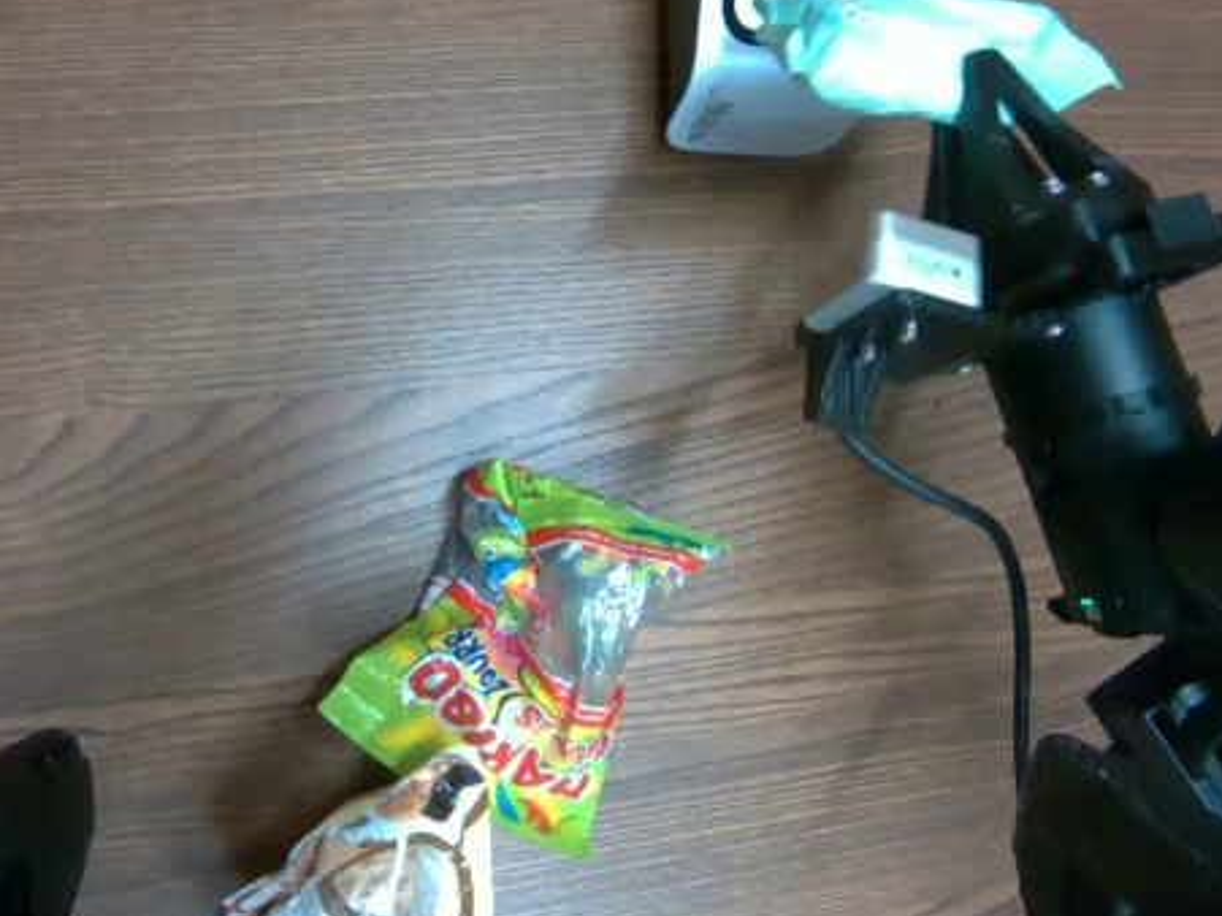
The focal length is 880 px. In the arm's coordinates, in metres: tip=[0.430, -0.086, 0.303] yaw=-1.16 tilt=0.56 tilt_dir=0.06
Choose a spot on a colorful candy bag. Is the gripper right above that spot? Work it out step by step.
Colorful candy bag: pixel (494, 673)
Spot straight below the gripper: (396, 588)
Error right in the image ≈ 0.039 m
Error up in the image ≈ -0.032 m
Image right, in the arm's axes = (cos(yaw), sin(yaw)) = (cos(-1.16), sin(-1.16)) = (0.399, -0.917)
Image up, in the arm's axes = (-sin(yaw), cos(yaw)) = (0.917, 0.399)
Move = error right · image right + error up · image up = 0.039 · (0.399, -0.917) + (-0.032) · (0.917, 0.399) = (-0.014, -0.049) m
Goal = tip + move = (0.430, -0.086) + (-0.014, -0.049) = (0.416, -0.135) m
Length of the move = √((-0.014)² + (-0.049)²) = 0.051 m
Lined up (within 0.02 m)? 0.051 ≥ 0.02, so no
